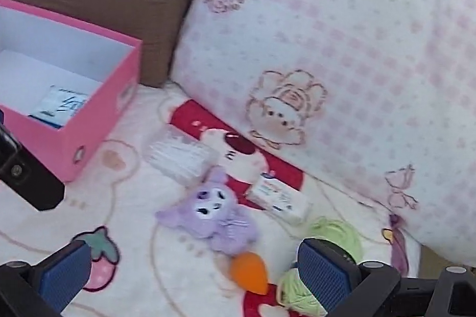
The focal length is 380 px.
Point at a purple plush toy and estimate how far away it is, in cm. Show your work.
Pixel: (212, 215)
Endpoints: (189, 194), (238, 254)
Span in pixels = sqrt((238 - 189)**2 + (254 - 194)**2) = 77 px
True span ~ 9.4 cm
Distance = focal length * true span / span in pixels = 380 * 9.4 / 77 = 46.4 cm
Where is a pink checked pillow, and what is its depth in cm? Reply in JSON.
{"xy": [337, 40], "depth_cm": 45.6}
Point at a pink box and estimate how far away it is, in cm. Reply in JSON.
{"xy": [19, 51], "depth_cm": 62.6}
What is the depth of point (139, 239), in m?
0.449
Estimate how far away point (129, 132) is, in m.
0.560
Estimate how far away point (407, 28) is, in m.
0.402
